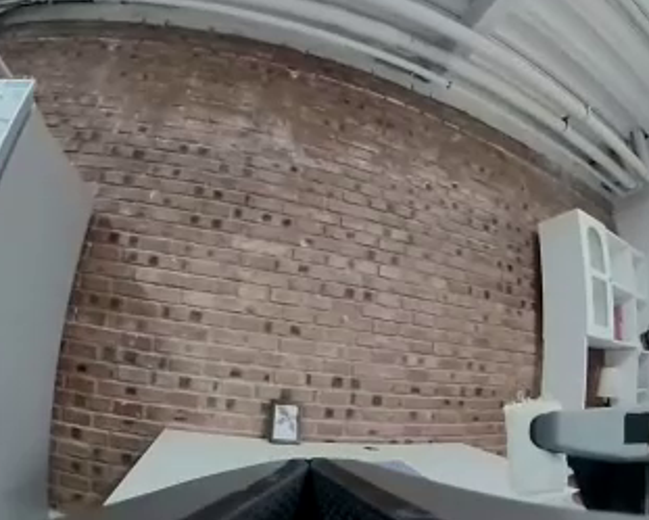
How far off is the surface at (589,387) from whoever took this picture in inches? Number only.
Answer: 59.0
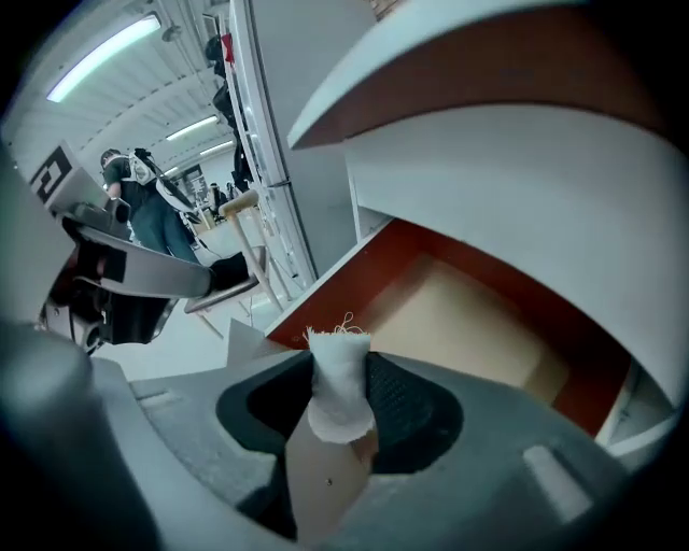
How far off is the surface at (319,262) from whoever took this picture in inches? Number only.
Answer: 26.6
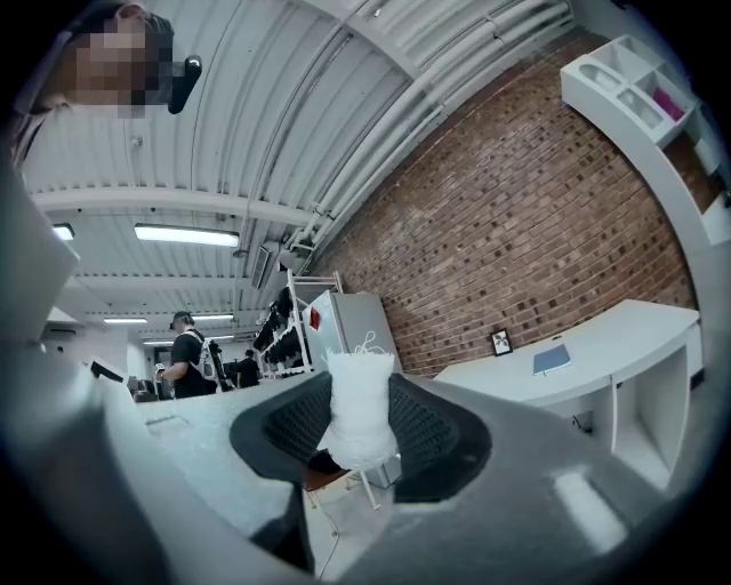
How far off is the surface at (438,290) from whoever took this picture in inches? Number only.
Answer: 48.2
